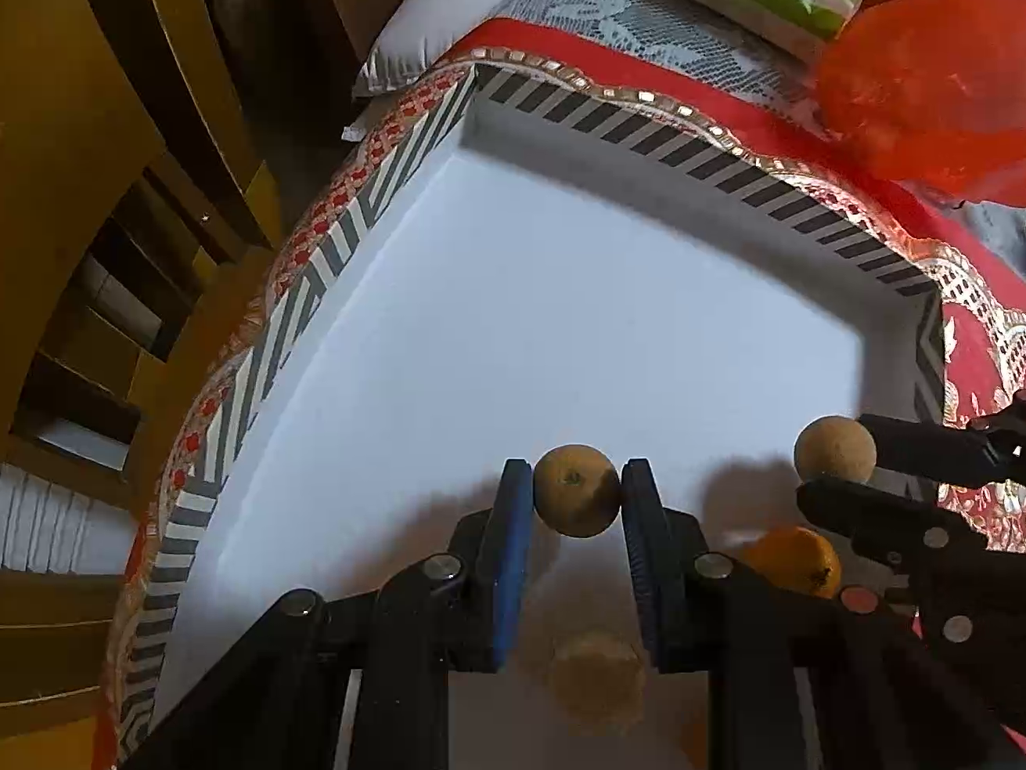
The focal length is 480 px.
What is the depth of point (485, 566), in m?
0.08
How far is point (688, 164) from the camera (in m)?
0.18
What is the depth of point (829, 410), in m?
0.17
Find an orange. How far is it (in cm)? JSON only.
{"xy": [796, 558], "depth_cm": 12.3}
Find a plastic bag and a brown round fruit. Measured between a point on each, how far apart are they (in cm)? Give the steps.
Plastic bag: pixel (956, 127), depth ~ 19.6 cm
Brown round fruit: pixel (574, 477), depth ~ 11.8 cm
Gap in the image plane ~ 27.9 cm
Depth gap = 19.6 - 11.8 = 7.8 cm
Straight-line distance = sqrt(gap in the image plane**2 + depth gap**2) = sqrt(27.9**2 + 7.8**2) = 29.0 cm
